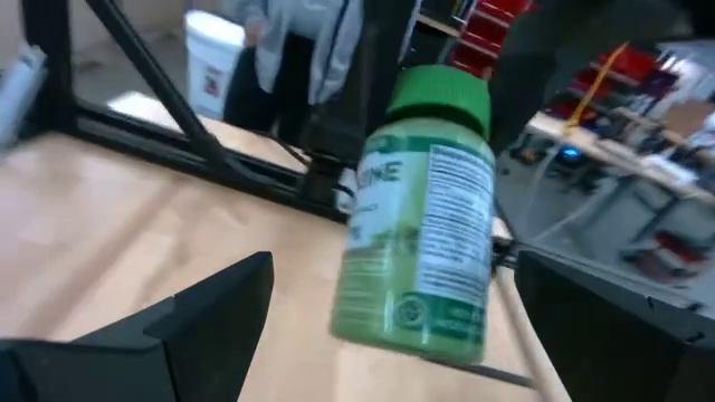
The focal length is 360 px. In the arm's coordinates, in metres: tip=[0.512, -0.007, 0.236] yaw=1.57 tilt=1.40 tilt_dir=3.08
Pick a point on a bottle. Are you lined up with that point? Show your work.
Bottle: at (442, 101)
Where the gripper would land if lowered vertically: below the picture
Gap right in the picture ~ 0.003 m
Gap up in the picture ~ 0.037 m
Picture right, in the arm's axes = (cos(yaw), sin(yaw)) = (cos(1.57), sin(1.57)) = (0.001, 1.000)
Picture up, in the arm's axes = (-sin(yaw), cos(yaw)) = (-1.000, 0.001)
Move = gap right * picture right + gap up * picture up = 0.003 * (0.001, 1.000) + 0.037 * (-1.000, 0.001) = (-0.037, 0.003) m
New position = tip + move = (0.512, -0.007) + (-0.037, 0.003) = (0.475, -0.004) m
Length of the move = sqrt((-0.037)**2 + 0.003**2) = 0.037 m
Lined up (within 0.02 m)? 0.037 >= 0.02, so no
